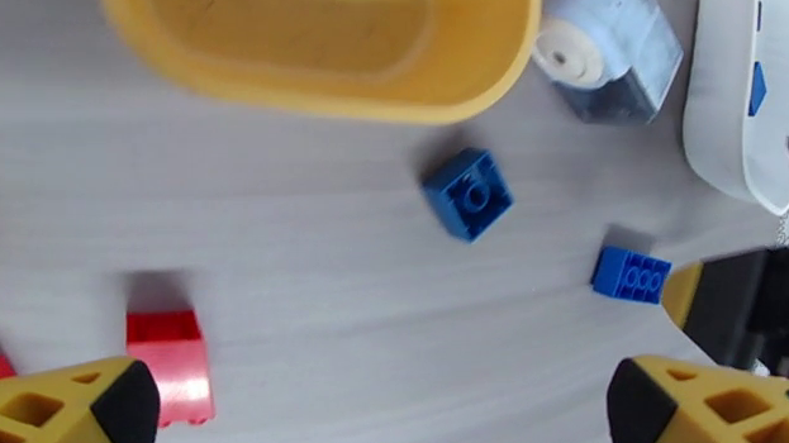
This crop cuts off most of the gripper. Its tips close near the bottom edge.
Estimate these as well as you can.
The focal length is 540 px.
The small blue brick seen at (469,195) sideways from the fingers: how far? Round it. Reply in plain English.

I need to move sideways to line up with the small blue brick seen at (469,195), and the move is 5 centimetres right.

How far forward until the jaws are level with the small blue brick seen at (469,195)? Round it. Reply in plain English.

Looking down the gripper's axis, the fingertips are behind the small blue brick seen at (469,195) by 15 centimetres.

